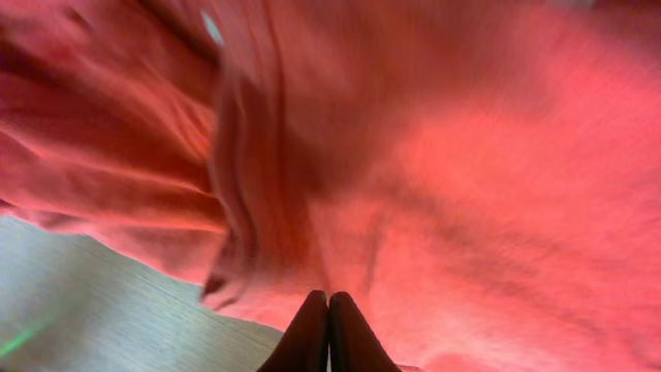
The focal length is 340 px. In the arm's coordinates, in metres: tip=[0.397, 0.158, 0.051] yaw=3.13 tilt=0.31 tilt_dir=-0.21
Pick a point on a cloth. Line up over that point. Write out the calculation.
Cloth: pixel (418, 172)
Where the gripper would land: (356, 243)
Error right in the picture: about 0.020 m
Error up in the picture: about 0.031 m
Picture right, in the arm's axes = (cos(yaw), sin(yaw)) = (cos(3.13), sin(3.13)) = (-1.000, 0.012)
Picture up, in the arm's axes = (-sin(yaw), cos(yaw)) = (-0.012, -1.000)
Move = error right * picture right + error up * picture up = 0.020 * (-1.000, 0.012) + 0.031 * (-0.012, -1.000) = (-0.020, -0.031) m
Goal = tip + move = (0.397, 0.158) + (-0.020, -0.031) = (0.377, 0.127) m
Length of the move = sqrt((-0.020)^2 + (-0.031)^2) = 0.037 m
Lined up before moving (within 0.02 m)? 0.037 >= 0.02, so no
